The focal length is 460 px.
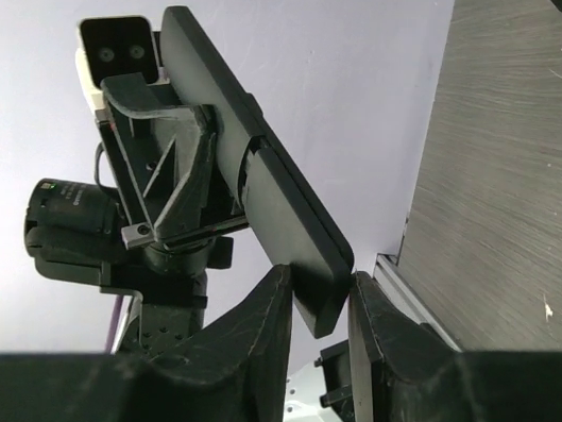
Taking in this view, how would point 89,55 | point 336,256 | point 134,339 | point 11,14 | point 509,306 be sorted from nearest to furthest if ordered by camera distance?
point 336,256
point 89,55
point 134,339
point 509,306
point 11,14

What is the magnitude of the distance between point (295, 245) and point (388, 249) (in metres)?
0.654

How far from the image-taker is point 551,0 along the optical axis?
0.369 metres

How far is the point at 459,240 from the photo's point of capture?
1.712 feet

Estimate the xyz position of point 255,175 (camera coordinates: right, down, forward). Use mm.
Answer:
(-8, -12, 162)

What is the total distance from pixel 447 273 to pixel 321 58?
356mm

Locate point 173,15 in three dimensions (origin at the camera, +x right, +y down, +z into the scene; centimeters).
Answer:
(-4.5, -8.3, 20.4)

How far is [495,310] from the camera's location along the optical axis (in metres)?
0.439

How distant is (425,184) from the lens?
2.063 ft

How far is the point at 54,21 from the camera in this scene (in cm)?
64.6

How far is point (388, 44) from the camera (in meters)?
0.670

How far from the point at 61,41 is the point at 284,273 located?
0.646 metres

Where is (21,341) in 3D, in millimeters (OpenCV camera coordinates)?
(-419, 214, 785)

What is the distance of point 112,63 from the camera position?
29.3 centimetres

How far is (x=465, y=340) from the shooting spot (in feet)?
1.592

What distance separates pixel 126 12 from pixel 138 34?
40.1cm

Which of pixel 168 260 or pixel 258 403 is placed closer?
pixel 258 403

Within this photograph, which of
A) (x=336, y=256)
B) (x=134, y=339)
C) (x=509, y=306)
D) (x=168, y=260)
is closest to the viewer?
(x=336, y=256)

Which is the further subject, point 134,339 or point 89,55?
point 134,339

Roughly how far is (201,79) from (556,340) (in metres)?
0.344

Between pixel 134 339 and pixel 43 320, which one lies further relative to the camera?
pixel 43 320

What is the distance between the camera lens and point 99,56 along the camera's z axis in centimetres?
28.9

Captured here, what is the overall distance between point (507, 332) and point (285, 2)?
0.514m
